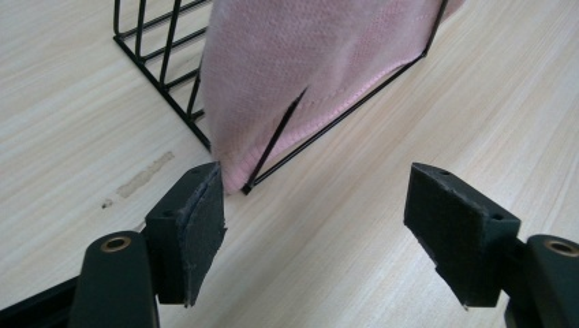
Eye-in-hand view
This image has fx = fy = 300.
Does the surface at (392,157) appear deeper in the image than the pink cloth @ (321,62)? Yep
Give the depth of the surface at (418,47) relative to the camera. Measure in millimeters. 235
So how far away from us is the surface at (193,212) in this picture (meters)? 0.08
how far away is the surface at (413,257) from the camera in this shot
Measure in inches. 7
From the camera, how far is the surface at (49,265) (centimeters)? 16
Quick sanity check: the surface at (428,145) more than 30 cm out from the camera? Nope
